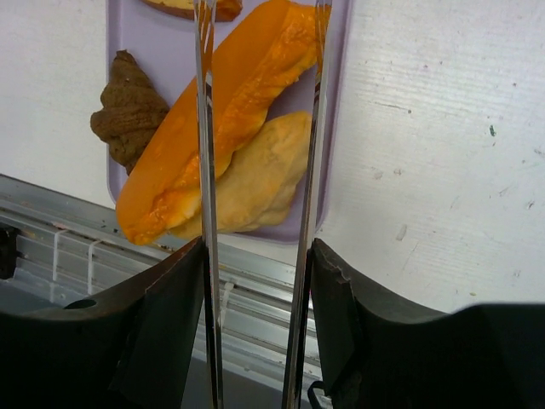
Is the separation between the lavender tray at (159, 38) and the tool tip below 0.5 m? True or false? True.
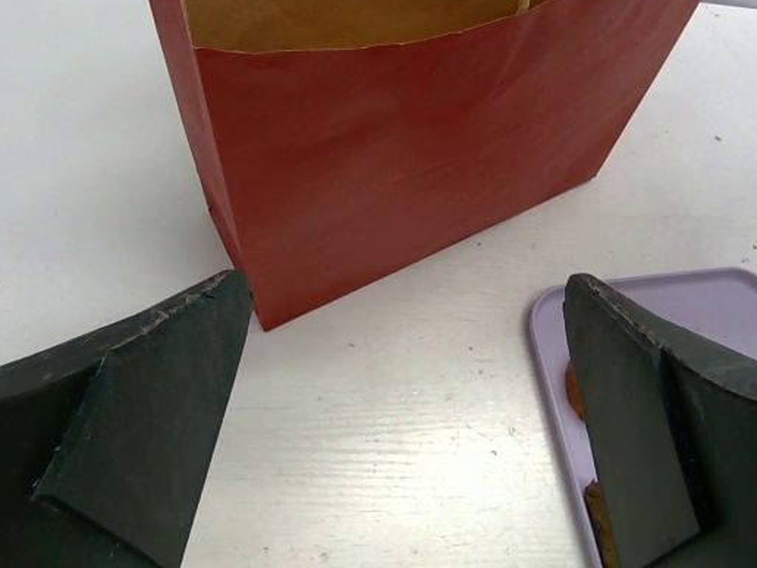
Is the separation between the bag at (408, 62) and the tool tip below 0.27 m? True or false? True.
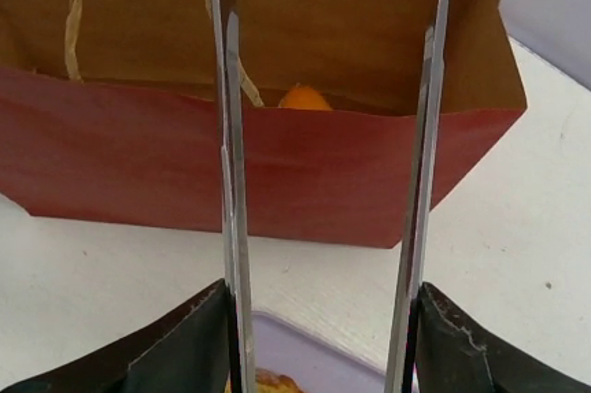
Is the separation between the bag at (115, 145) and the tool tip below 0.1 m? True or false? False.
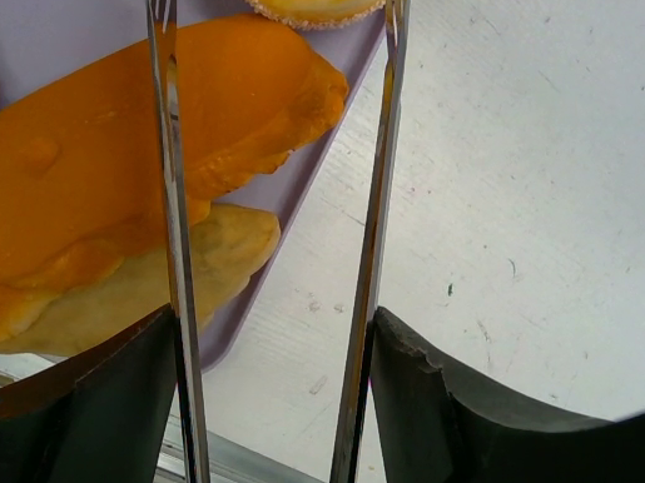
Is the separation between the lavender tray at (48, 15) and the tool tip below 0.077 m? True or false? False.
